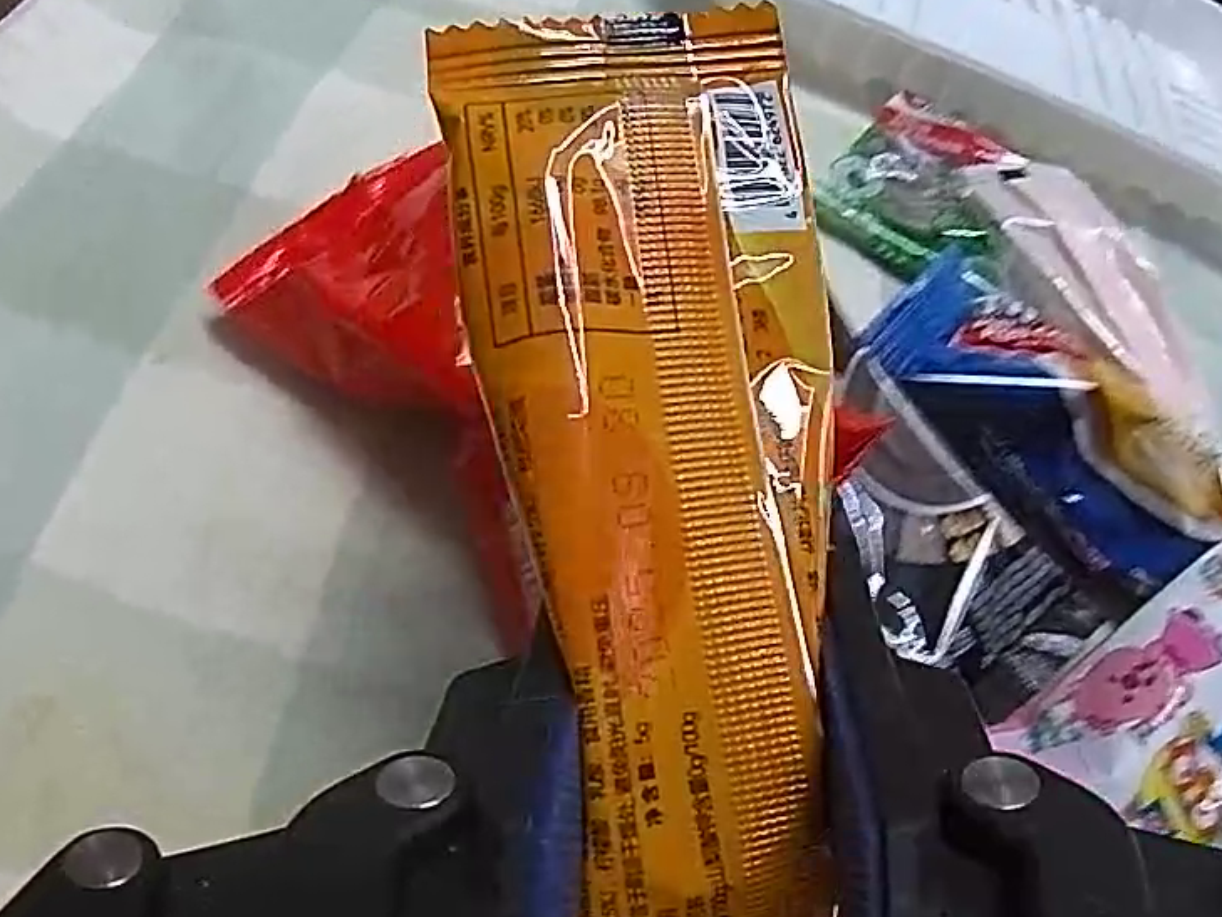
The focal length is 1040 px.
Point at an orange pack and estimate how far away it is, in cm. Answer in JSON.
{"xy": [647, 424], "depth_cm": 10.4}
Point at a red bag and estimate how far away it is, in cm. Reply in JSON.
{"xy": [354, 290], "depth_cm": 18.1}
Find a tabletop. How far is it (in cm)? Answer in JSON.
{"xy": [103, 492], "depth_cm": 16.4}
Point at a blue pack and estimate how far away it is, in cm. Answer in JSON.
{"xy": [1008, 424], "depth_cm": 21.8}
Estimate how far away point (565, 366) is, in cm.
10.4
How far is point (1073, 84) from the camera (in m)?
0.40
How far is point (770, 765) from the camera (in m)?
0.10
